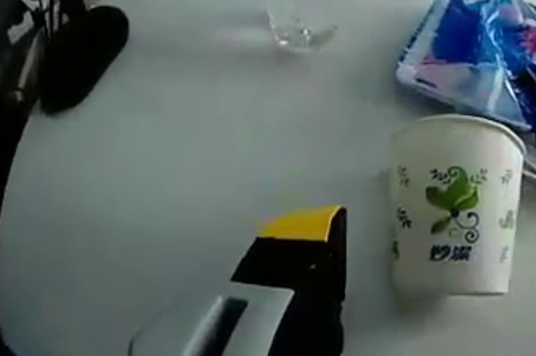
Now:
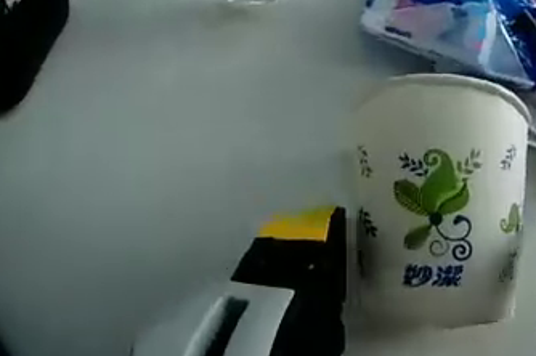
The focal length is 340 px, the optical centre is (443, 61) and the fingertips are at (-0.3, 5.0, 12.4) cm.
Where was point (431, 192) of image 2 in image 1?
[452, 195]
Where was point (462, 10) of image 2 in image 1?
[477, 68]
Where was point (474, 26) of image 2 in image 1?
[485, 81]
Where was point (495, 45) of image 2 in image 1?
[500, 96]
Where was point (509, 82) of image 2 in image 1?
[510, 125]
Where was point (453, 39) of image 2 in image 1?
[468, 90]
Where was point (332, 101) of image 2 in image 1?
[366, 134]
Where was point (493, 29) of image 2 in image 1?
[500, 84]
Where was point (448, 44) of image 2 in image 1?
[464, 94]
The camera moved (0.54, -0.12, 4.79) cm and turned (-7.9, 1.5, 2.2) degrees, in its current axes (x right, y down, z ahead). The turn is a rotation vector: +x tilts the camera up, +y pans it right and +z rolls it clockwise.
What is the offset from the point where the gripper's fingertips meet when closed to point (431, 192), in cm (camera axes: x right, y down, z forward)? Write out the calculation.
In image 1: (452, 195)
Lens distortion: small
With the camera's turn undone = (452, 195) rotated by (7.9, -1.5, -2.2) degrees = (447, 143)
Parallax in y = 143 - 192 = -49 px
Pixels from centre = 143 - 61 = 82 px
Depth = (focal length * move down - pixels from centre * move ahead) / parallax = (340 * (-0.12) - 82 * 4.79) / (-49) = (-40.8 - 392.78) / (-49) = -433.58 / (-49) = 8.8 cm
Right of the camera ~ -0.3 cm
Down from the camera ~ 3.6 cm
From the fingertips = (right, down, depth) - fingertips = (-0.3, 3.6, 8.8) - (-0.3, 5.0, 12.4) = (0.0, -1.4, -3.6) cm
Would the fingertips close on that exact spot? maybe
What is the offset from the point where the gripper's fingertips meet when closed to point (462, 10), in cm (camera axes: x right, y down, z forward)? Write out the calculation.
In image 1: (477, 68)
Lens distortion: small
With the camera's turn undone = (477, 68) rotated by (7.9, -1.5, -2.2) degrees = (468, 20)
Parallax in y = 20 - 10 = 10 px
Pixels from centre = 20 - 61 = -41 px
Depth = (focal length * move down - pixels from centre * move ahead) / parallax = (340 * (-0.12) - (-41) * 4.79) / 10 = (-40.8 - (-196.39)) / 10 = 155.59 / 10 = 15.6 cm
Right of the camera = (x - centre x) * depth / focal length = (462 - 443) * 15.6 / 340 = 0.9 cm
Down from the camera = (y - centre y) * depth / focal length = (10 - 61) * 15.6 / 340 = -2.3 cm
From the fingertips = (right, down, depth) - fingertips = (0.9, -2.3, 15.6) - (-0.3, 5.0, 12.4) = (1.2, -7.3, 3.2) cm
Would the fingertips close on that exact spot? no
